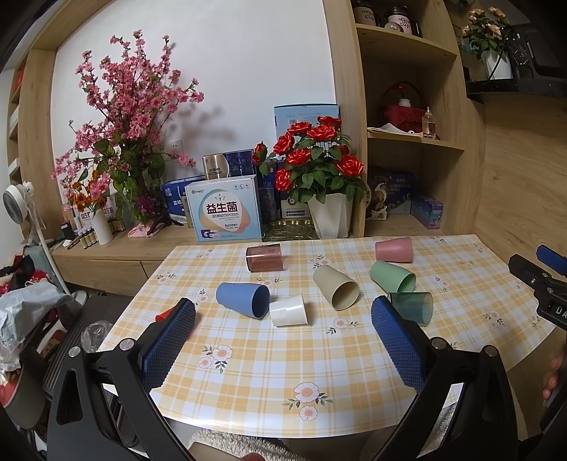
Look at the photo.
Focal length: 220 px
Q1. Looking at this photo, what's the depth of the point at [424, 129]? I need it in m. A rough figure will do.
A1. around 0.62 metres

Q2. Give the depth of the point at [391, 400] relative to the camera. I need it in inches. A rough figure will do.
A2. around 9 inches

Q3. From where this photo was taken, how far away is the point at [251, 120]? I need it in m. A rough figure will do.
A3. around 0.90 metres

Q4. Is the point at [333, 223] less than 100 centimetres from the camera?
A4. yes

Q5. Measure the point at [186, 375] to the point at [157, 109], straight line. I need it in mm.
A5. around 897 millimetres

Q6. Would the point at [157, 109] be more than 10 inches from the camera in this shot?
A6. yes

